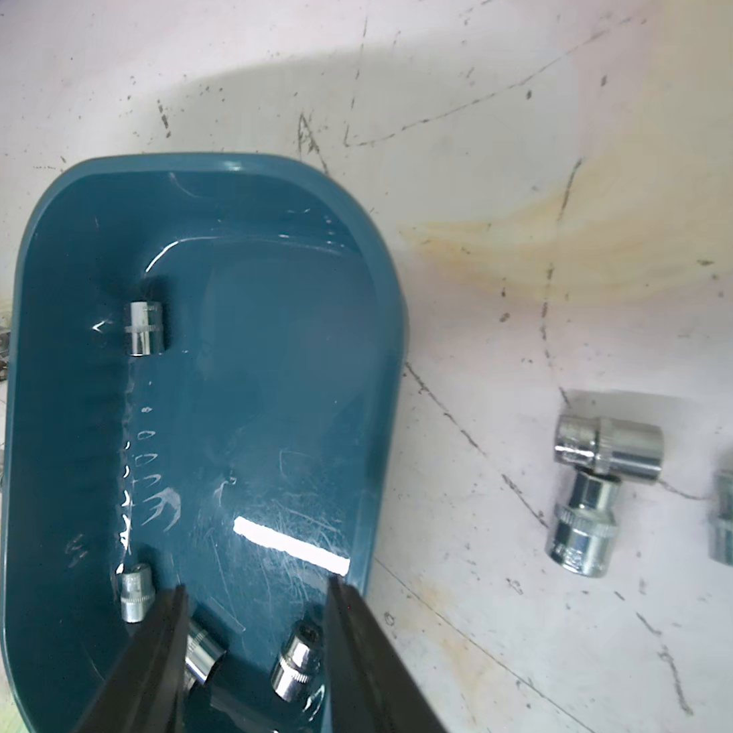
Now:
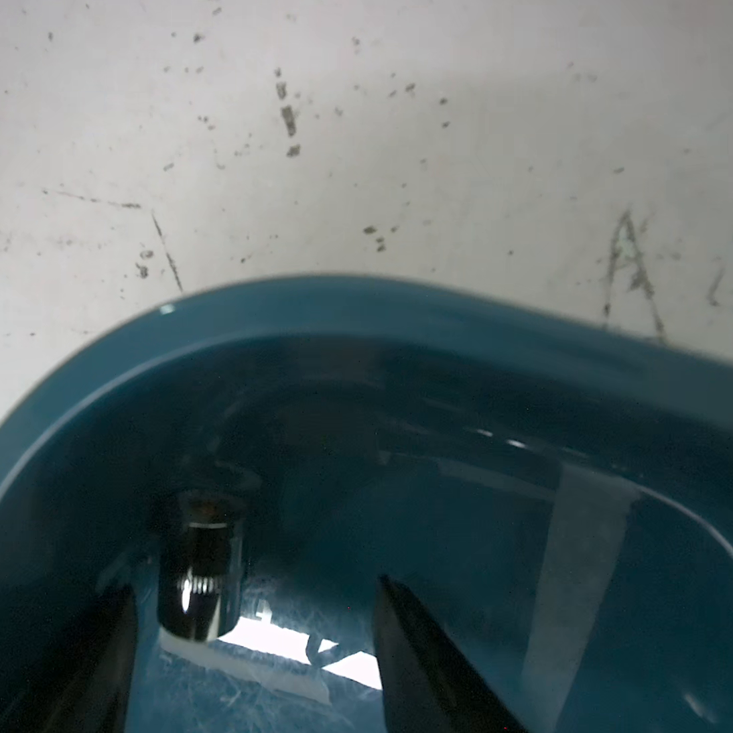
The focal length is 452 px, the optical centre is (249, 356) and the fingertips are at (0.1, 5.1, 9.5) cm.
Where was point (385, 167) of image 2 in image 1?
[203, 129]
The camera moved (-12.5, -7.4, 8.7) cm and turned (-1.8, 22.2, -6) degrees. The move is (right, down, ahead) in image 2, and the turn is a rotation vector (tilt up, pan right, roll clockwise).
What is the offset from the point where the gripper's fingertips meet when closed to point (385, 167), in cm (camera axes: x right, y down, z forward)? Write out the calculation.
Same point in image 1: (203, 129)
Lens distortion: small
Corrected for the turn = (203, 129) rotated by (1.8, -22.2, 6) degrees = (36, 69)
Disparity in x = 36 - 385 = -349 px
Pixels from centre = 36 - 249 = -213 px
Depth = (focal length · move right - pixels from centre · move ahead) / disparity = (452 · (-12.5) - (-213) · 8.7) / (-349) = (-5650 - (-1853.1)) / (-349) = -3796.9 / (-349) = 10.9 cm
Right of the camera ≈ 3.3 cm
Down from the camera ≈ -4.3 cm
From the fingertips = (right, down, depth) - fingertips = (3.3, -4.3, 10.9) - (0.1, 5.1, 9.5) = (3.2, -9.4, 1.4) cm
Is that point where the fingertips would close? no
